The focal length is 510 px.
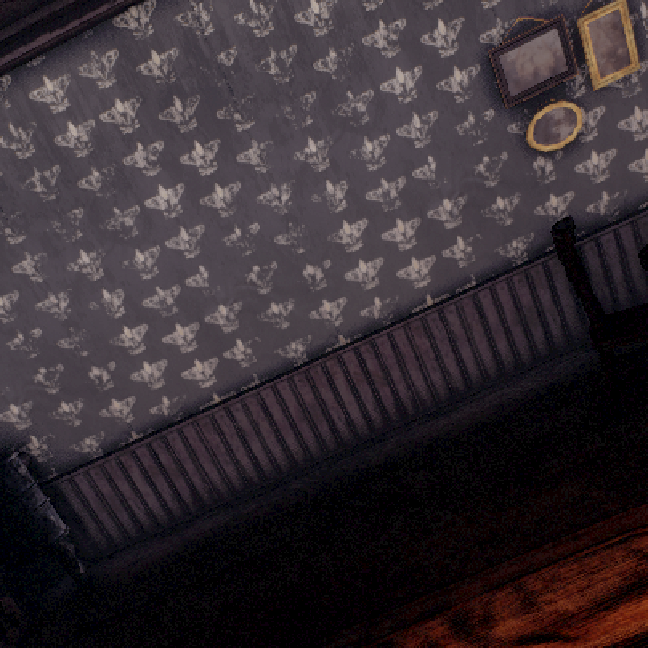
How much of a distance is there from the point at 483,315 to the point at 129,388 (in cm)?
308

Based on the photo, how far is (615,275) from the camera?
4.41 metres

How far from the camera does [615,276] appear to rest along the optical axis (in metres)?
4.41

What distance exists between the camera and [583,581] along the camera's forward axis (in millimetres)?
2040

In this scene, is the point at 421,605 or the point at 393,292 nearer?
the point at 421,605

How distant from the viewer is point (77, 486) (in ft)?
14.4

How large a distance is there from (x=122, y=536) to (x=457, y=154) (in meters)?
4.36

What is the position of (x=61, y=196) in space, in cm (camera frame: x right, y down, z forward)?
(-204, -96, 411)

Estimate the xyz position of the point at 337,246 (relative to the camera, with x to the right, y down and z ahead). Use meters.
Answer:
(0.11, -0.61, 4.28)

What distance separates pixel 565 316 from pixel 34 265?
439 cm

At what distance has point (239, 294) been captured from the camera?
428 centimetres

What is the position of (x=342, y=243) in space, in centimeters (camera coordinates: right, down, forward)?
(15, -63, 428)

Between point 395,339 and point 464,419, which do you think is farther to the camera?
point 395,339

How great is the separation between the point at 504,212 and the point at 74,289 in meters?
3.54

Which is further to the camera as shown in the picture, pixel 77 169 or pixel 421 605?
pixel 77 169

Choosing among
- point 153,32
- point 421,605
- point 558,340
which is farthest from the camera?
point 558,340

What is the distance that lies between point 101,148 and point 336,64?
6.14 feet

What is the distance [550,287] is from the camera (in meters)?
4.40

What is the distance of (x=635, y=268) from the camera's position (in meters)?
4.41

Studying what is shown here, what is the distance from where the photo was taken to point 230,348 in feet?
14.2

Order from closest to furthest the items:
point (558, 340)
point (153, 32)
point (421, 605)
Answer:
1. point (421, 605)
2. point (153, 32)
3. point (558, 340)

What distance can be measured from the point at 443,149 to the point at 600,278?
1.69 metres

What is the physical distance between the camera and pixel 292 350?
4373 millimetres
